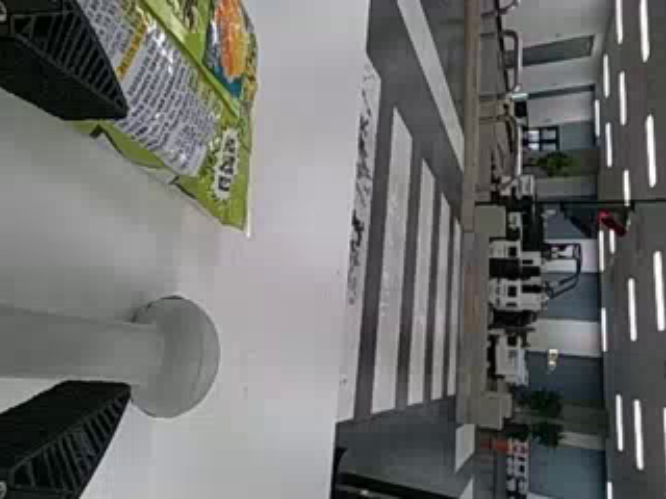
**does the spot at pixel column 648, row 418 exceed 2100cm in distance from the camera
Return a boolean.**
false

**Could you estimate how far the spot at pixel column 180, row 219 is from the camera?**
about 32.6cm

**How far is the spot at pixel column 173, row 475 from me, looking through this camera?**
about 32.3cm

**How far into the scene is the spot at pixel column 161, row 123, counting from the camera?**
about 23.9cm

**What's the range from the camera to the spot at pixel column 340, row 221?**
about 60.4cm

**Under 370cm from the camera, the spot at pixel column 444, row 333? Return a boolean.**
false

